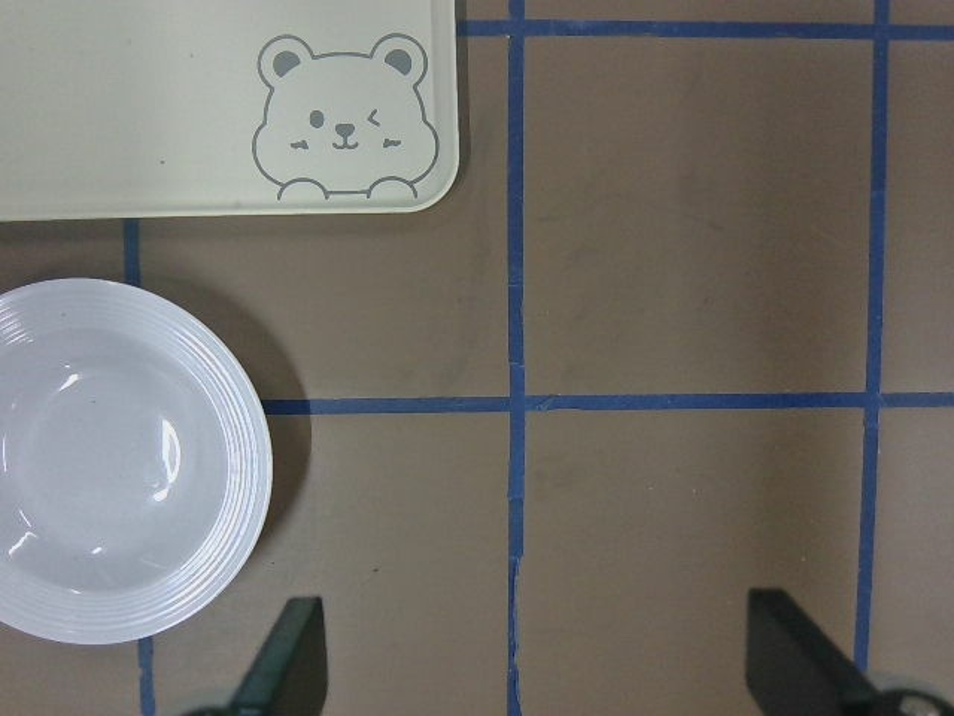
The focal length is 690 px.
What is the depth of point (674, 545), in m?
0.474
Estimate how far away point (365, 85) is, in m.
0.437
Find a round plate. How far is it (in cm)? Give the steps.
Location: (103, 464)
Edge pixels: (137, 288), (137, 639)
Apparent size = 639 - 288 = 351 px
Physical size ~ 22.1 cm
Distance from the camera = focal length * physical size / apparent size = 690 * 22.1 / 351 = 43.4 cm
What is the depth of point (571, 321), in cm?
45.8
